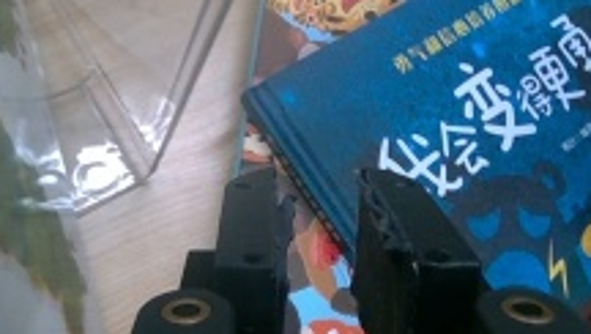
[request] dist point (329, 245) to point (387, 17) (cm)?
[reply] Approx. 10.0cm
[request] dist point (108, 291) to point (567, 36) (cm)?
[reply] Approx. 23.3cm
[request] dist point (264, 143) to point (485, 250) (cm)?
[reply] Approx. 9.6cm
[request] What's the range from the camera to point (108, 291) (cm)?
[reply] Approx. 20.9cm
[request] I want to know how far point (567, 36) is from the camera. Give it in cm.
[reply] Approx. 28.7cm
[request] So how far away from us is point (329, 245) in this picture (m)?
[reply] Approx. 0.221m
